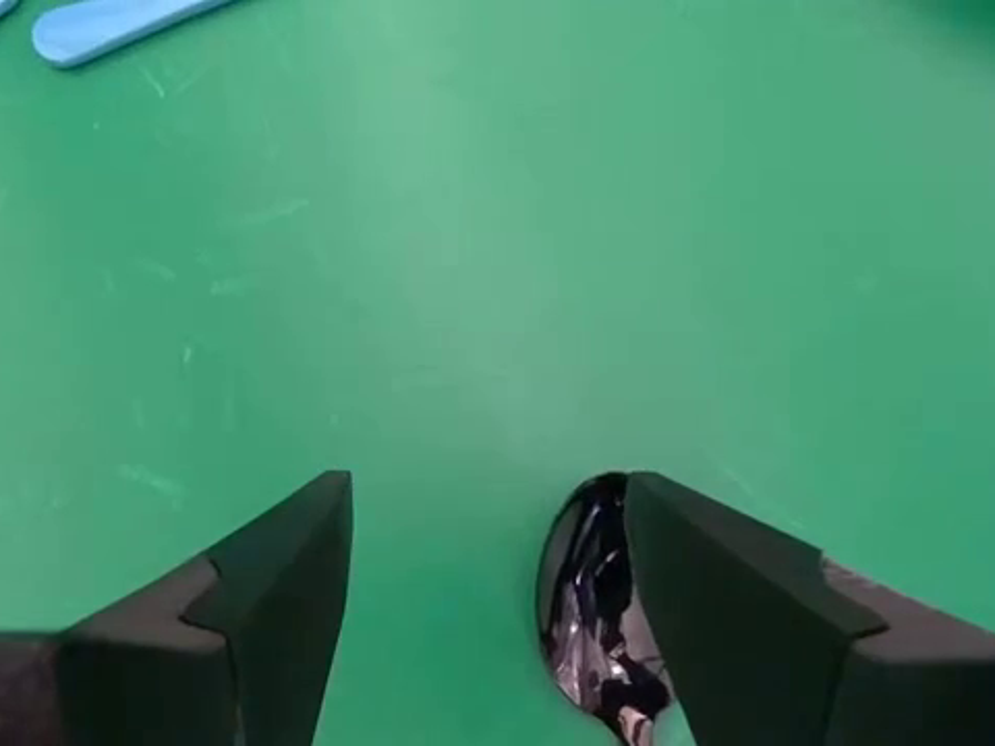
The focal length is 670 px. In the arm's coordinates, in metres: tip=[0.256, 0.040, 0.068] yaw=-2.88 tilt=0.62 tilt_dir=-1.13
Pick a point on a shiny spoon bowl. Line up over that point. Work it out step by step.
Shiny spoon bowl: at (593, 591)
Going straight down, the gripper lands at: (501, 515)
Gap right in the image ≈ 0.021 m
Gap up in the image ≈ -0.019 m
Image right, in the arm's axes = (cos(yaw), sin(yaw)) = (cos(-2.88), sin(-2.88)) = (-0.966, -0.259)
Image up, in the arm's axes = (-sin(yaw), cos(yaw)) = (0.259, -0.966)
Move = gap right × image right + gap up × image up = 0.021 × (-0.966, -0.259) + (-0.019) × (0.259, -0.966) = (-0.025, 0.013) m
Goal = tip + move = (0.256, 0.040) + (-0.025, 0.013) = (0.231, 0.053) m
Distance to move = √((-0.025)² + 0.013²) = 0.028 m
Lined up before the move (within 0.02 m)? 0.028 ≥ 0.02, so no
